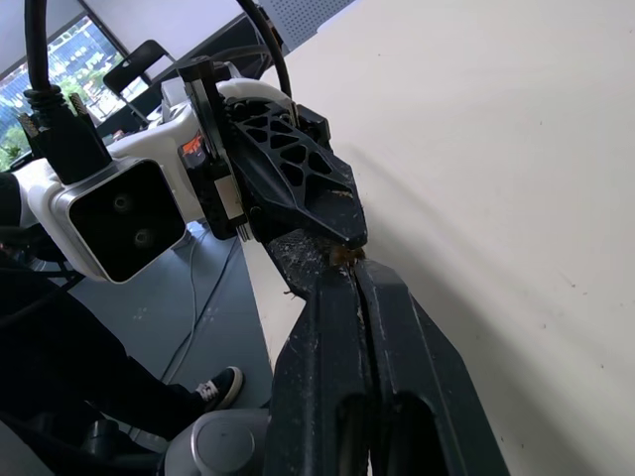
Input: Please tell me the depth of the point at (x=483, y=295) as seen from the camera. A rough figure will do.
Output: 19 cm
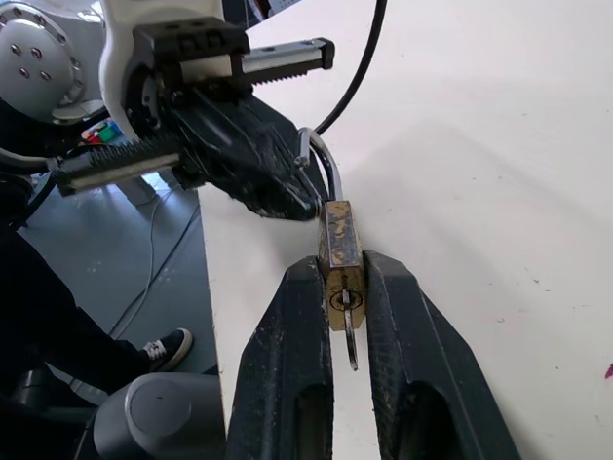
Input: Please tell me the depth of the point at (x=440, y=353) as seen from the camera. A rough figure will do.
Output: 6 cm
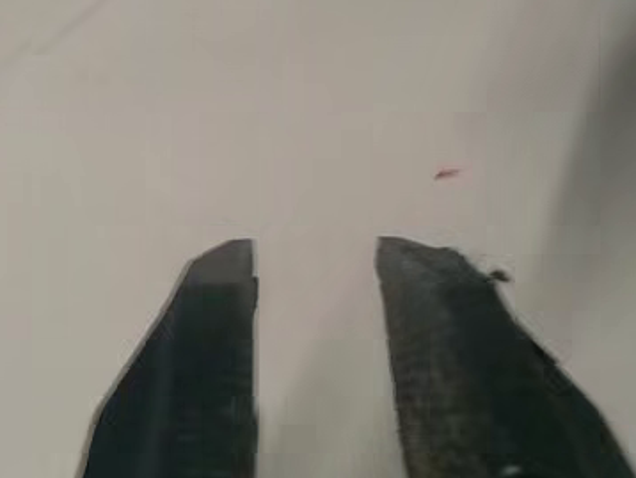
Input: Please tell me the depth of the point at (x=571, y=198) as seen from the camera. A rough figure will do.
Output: 18 cm
